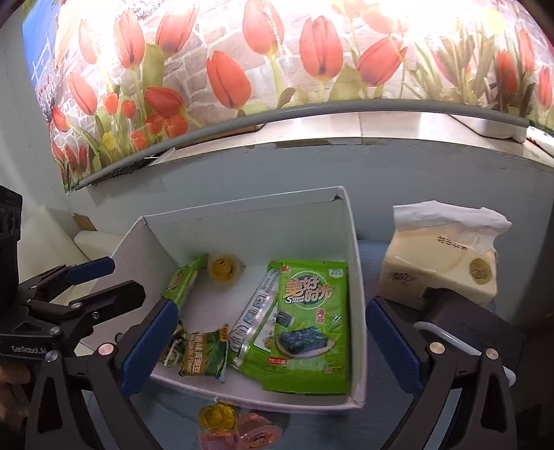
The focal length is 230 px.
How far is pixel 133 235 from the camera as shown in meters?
0.278

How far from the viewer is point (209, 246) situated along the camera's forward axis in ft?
1.027

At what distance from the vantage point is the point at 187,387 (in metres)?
0.108

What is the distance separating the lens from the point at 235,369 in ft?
0.706

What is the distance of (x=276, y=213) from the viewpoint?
0.860 feet

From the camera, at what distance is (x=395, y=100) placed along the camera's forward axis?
258 millimetres

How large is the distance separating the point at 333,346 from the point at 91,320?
19.3cm

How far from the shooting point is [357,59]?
233 millimetres

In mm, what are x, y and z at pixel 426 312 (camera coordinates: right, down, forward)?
(141, 80, 168)

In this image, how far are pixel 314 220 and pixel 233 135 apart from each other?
11.38 inches

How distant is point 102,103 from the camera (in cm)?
32.9

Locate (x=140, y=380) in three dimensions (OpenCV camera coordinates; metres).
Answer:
(-0.051, 0.058, 0.059)

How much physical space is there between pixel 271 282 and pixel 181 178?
1.106ft

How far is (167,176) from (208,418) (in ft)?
1.609

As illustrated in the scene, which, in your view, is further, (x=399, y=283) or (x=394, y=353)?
(x=399, y=283)

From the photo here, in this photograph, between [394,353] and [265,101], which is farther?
[265,101]

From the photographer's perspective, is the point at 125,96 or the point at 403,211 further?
the point at 125,96
